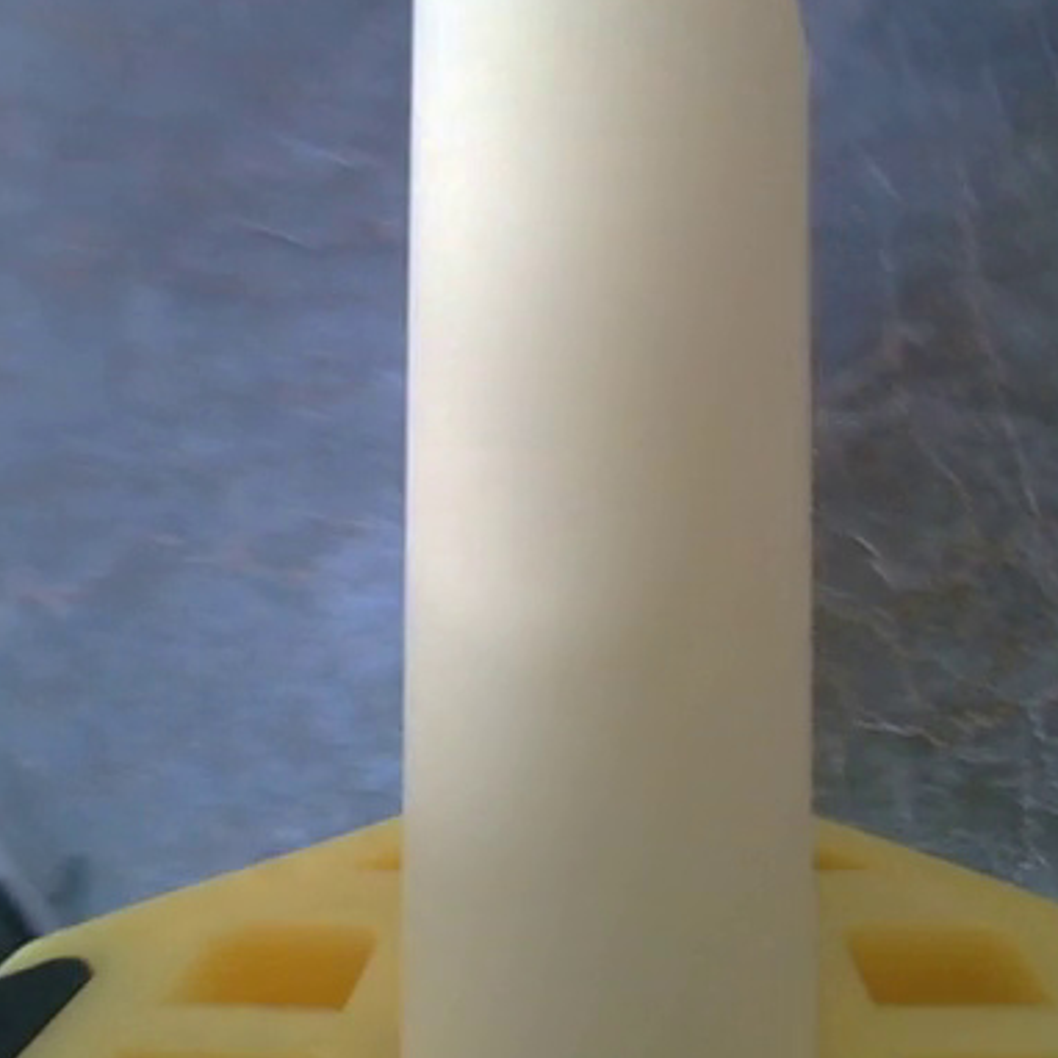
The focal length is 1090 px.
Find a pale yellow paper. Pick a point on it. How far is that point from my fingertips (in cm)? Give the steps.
Where the fingertips would meet: pixel (613, 847), depth ≈ 9.3 cm
Pale yellow paper: pixel (607, 948), depth ≈ 5.0 cm
Forward = object depth − fingertip depth = 5.0 − 9.3 = -4.3 cm
Right of the fingertips ≈ 0.0 cm
Down from the fingertips ≈ -1.1 cm
Total distance = √(forward² + right² + down²) = √((-4.3)² + 0.0² + (-1.1)²) = 4.4 cm
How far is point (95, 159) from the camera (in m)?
0.41
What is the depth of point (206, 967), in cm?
6.6
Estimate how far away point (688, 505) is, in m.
0.05
